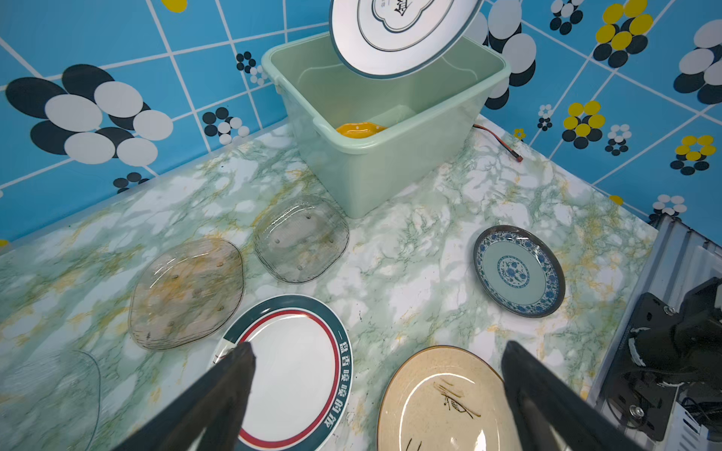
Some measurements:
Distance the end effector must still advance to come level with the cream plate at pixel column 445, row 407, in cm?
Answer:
12.1 cm forward.
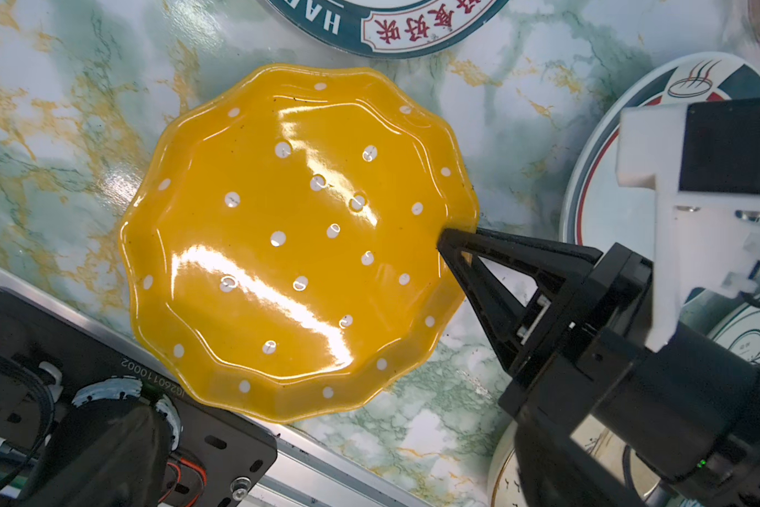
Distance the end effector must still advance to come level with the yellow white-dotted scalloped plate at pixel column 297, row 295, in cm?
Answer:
12.3 cm forward.
